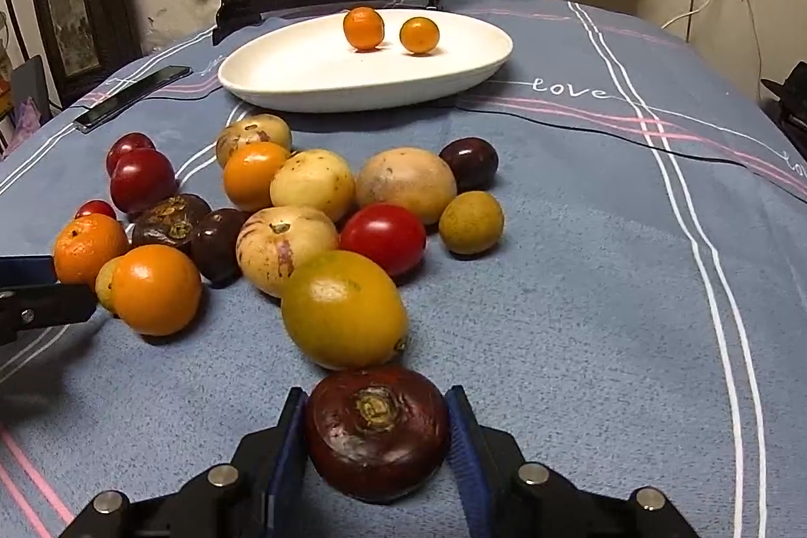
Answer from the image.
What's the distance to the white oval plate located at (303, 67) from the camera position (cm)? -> 33.6 centimeters.
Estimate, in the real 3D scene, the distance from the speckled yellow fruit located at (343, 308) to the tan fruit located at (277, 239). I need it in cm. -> 4.3 centimeters.
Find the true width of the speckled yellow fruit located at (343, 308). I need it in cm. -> 3.6 centimeters.
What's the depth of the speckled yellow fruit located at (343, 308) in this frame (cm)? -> 11.7 centimeters.
